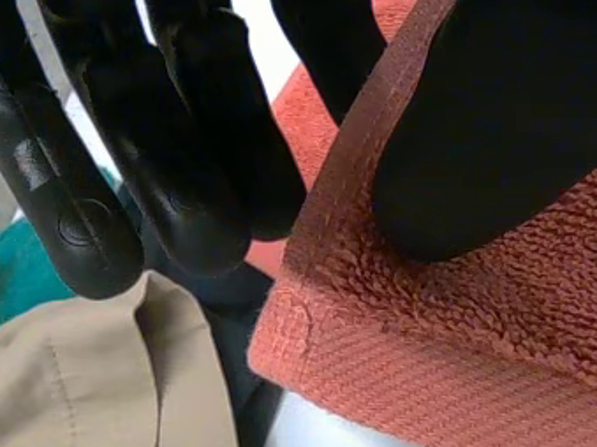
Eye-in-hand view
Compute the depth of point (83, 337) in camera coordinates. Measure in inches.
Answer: approx. 8.9 in
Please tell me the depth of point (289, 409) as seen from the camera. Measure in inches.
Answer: approx. 10.0 in
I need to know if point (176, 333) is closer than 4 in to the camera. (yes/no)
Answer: no
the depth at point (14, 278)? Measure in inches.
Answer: approx. 13.1 in
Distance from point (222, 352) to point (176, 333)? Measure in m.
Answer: approx. 0.021 m
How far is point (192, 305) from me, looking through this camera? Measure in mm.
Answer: approx. 247 mm
